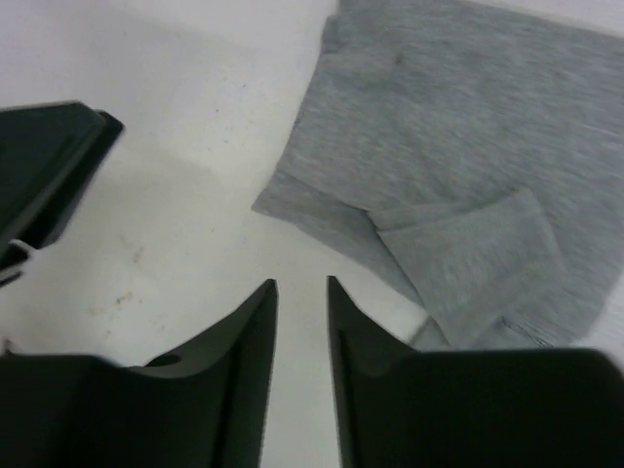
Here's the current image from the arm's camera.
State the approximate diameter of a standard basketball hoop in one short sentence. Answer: A standard basketball hoop is about 46 centimetres (18 inches) across.
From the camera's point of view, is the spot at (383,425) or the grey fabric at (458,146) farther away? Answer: the grey fabric at (458,146)
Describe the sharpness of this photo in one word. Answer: Blurry
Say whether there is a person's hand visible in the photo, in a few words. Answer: No, none is visible.
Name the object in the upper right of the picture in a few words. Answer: A folded grey cloth
